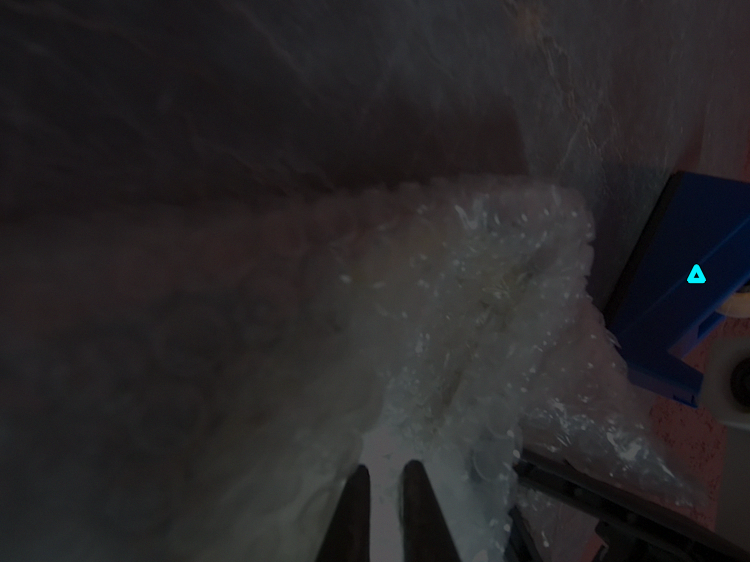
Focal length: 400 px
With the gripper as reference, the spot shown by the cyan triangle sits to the right.
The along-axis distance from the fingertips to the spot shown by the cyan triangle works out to 6.8 inches.
